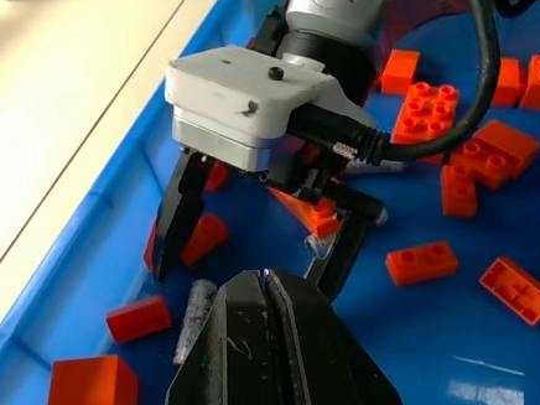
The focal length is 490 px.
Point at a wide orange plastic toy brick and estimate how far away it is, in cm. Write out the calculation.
Position in the image: (92, 400)
Edges: (48, 401), (136, 401)
Size in the image = 136 − 48 = 88 px
Actual size ≈ 3.7 cm
Distance = focal length × actual size ÷ size in the image = 490 × 3.7 ÷ 88 = 20.6 cm
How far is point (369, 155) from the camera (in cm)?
16.5
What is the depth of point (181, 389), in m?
0.07
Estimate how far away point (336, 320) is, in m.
0.07
